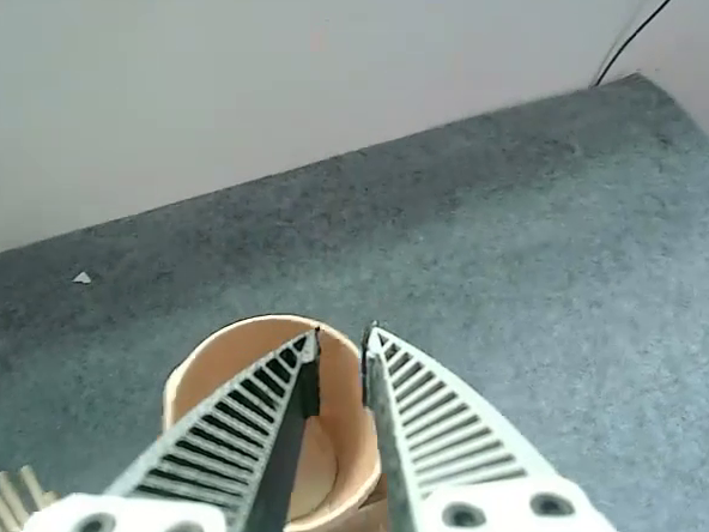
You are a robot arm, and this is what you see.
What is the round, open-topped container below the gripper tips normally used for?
It is normally used for holding drinks or small items.
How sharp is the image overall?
Slightly soft and grainy
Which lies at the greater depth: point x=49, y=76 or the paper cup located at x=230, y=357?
Point x=49, y=76
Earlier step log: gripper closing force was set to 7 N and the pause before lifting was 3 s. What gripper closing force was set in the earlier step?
7 N
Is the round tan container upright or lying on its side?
It is standing upright with its open top facing up.
